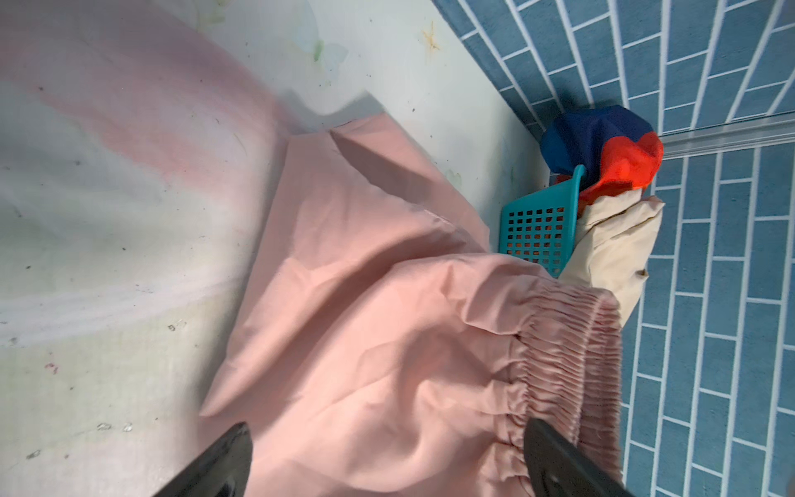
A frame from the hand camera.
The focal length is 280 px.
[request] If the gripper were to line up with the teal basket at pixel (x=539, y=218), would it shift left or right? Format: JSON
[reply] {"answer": "right"}
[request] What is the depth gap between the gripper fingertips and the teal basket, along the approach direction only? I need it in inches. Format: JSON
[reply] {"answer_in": 12.5}
